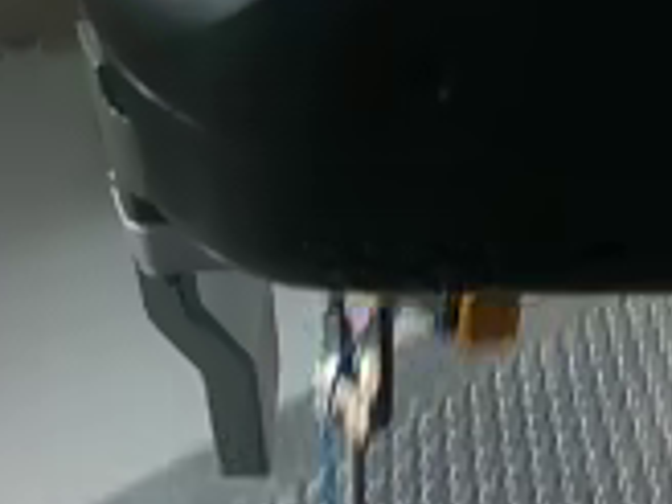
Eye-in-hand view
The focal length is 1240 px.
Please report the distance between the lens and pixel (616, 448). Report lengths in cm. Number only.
63.2
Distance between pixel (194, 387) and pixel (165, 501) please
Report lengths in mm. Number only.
1260
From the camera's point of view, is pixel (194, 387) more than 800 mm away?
yes
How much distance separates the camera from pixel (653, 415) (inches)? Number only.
25.8
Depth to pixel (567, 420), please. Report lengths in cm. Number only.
65.3
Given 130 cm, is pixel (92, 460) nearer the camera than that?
no
